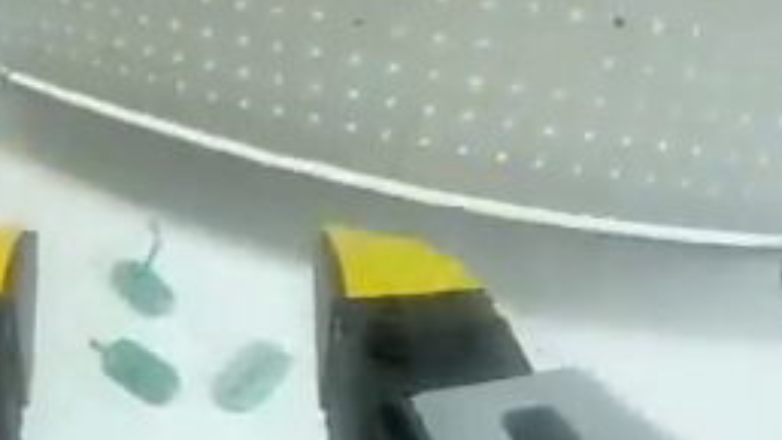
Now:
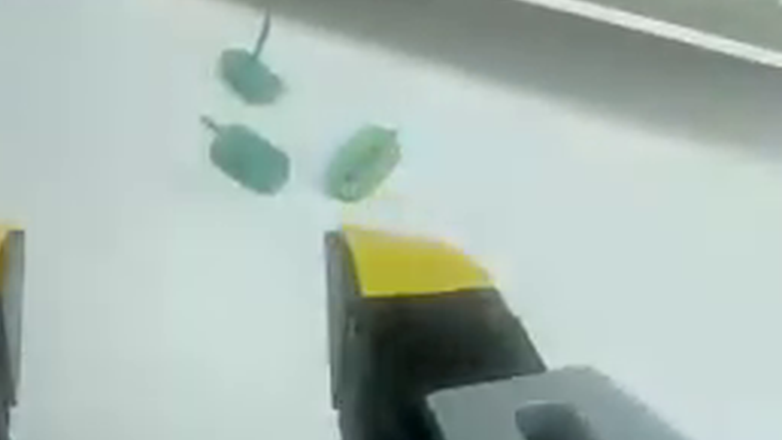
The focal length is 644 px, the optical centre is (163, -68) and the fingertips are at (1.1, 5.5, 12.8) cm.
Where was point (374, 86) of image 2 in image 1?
[263, 299]
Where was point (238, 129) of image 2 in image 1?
[129, 343]
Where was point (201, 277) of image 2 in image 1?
out of view
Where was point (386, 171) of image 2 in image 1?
[274, 385]
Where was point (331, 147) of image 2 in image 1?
[221, 361]
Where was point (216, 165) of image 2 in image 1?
[109, 376]
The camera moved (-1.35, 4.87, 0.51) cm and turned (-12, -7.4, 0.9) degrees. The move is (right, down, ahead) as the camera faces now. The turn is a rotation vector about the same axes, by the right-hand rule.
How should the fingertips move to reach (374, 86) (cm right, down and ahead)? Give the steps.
Match in image 1: (263, 299)
Lens distortion: too large to triangulate
Depth by eye ≈ 34.5 cm
Right of the camera ≈ 12.0 cm
Down from the camera ≈ 8.8 cm
Offset = (right, down, depth) − fingertips = (12.0, 8.8, 34.5) − (1.1, 5.5, 12.8) = (10.9, 3.3, 21.7) cm
Between the fingers? no
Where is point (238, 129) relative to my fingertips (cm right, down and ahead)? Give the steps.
Match in image 1: (129, 343)
Lens distortion: too large to triangulate
Depth by eye ≈ 33.3 cm
Right of the camera ≈ 4.0 cm
Down from the camera ≈ 10.6 cm
Offset = (right, down, depth) − fingertips = (4.0, 10.6, 33.3) − (1.1, 5.5, 12.8) = (2.9, 5.1, 20.5) cm
Between the fingers? no
